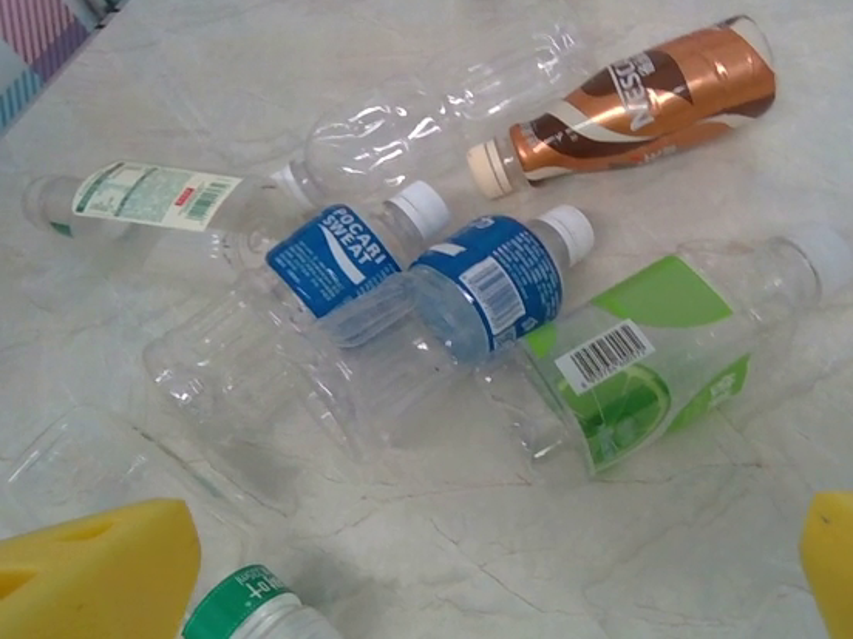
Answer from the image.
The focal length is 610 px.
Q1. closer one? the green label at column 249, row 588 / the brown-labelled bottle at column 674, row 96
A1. green label

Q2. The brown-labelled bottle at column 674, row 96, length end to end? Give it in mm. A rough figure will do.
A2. 163

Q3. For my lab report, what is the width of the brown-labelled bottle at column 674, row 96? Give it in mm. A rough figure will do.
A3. 54

